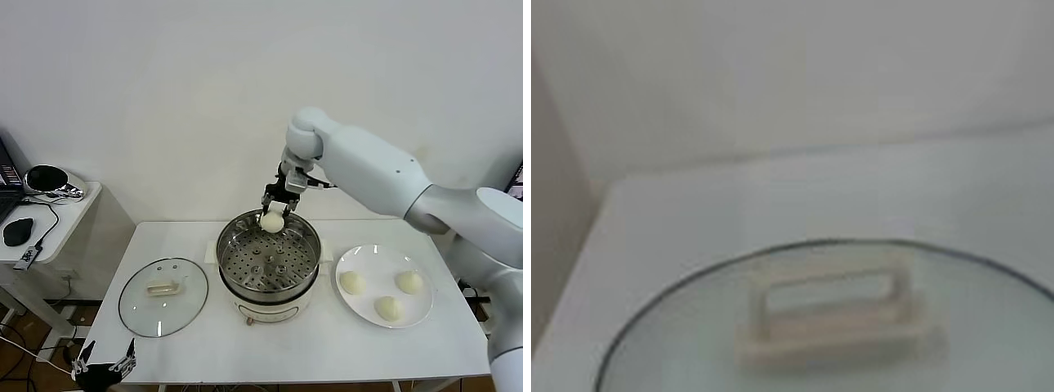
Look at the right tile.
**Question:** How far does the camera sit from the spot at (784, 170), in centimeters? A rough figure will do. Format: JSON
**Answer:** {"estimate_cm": 68}

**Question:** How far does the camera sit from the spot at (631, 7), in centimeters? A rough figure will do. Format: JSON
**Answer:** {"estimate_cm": 66}

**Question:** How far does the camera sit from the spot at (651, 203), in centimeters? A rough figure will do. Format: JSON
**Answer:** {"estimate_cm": 65}

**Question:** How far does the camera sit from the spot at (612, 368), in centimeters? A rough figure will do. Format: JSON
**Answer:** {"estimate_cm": 44}

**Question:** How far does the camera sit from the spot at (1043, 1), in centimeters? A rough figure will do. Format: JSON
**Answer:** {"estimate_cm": 67}

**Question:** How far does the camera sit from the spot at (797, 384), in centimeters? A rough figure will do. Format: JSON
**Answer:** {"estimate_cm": 41}

